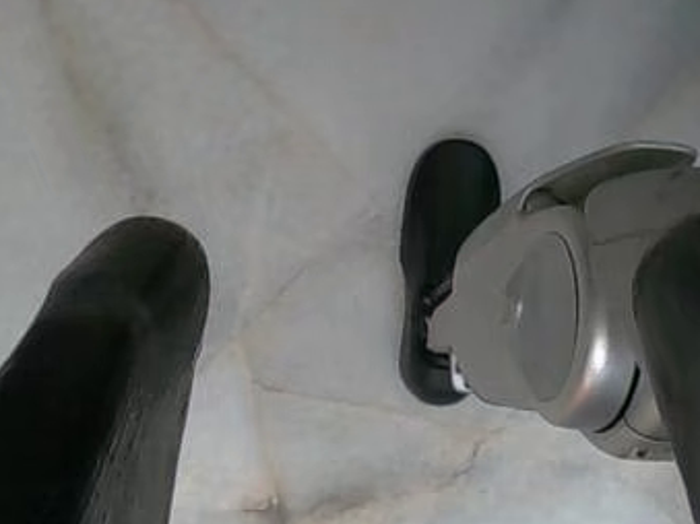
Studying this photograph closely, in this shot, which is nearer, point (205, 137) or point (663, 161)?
point (663, 161)

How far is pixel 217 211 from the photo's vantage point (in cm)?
62.2

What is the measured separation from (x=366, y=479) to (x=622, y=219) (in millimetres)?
444

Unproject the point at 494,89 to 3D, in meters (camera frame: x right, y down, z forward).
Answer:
(0.109, -0.130, 0.612)

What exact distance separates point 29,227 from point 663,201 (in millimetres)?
519

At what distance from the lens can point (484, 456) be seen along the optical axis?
637mm

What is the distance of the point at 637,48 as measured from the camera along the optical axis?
0.610 metres

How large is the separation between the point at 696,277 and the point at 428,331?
1.655 feet

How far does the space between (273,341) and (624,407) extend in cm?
41.9

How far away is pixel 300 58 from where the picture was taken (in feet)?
1.998

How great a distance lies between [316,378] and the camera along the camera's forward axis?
633mm

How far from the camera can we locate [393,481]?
63.9 centimetres

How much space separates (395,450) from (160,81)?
0.333 m

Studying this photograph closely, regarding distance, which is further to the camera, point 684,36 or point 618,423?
point 684,36

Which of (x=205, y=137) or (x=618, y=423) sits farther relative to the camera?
(x=205, y=137)

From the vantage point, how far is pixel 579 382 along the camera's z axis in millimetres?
239

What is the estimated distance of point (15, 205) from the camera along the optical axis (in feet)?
2.045

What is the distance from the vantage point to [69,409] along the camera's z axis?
6.5cm

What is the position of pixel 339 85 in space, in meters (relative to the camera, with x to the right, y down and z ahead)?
(-0.007, -0.132, 0.611)

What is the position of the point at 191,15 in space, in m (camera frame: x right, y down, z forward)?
(-0.118, -0.184, 0.606)

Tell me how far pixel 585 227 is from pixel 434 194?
0.342 m
